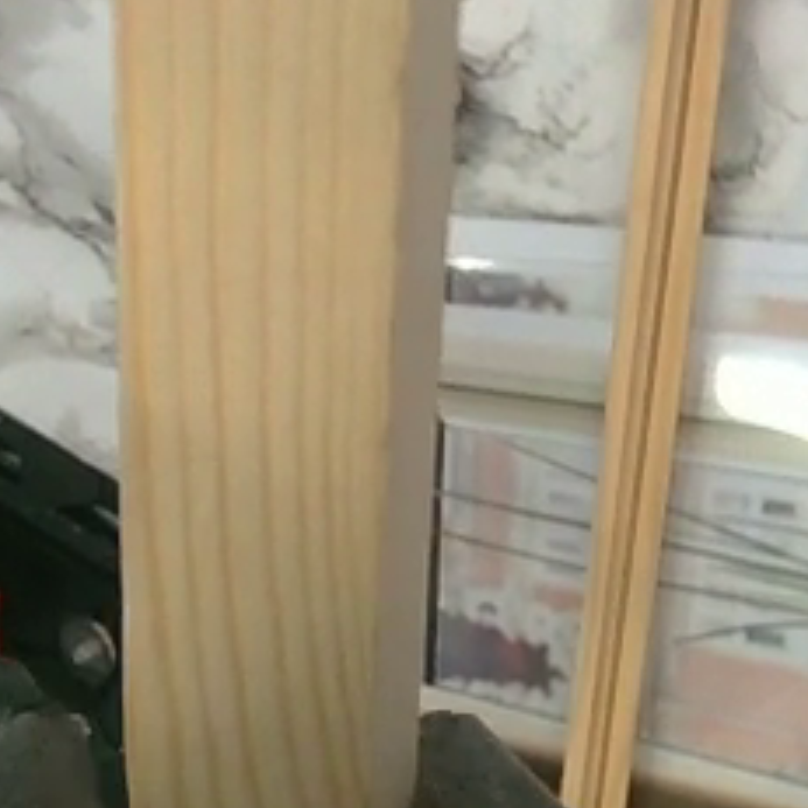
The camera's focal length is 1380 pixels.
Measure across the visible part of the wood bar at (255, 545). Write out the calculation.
Actual span ≈ 2.4 cm
Endpoints: (124, 545), (424, 545)
Span in the image = 424 - 124 = 300 px
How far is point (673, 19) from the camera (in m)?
0.384
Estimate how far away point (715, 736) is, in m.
0.445
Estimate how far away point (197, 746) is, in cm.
11.4
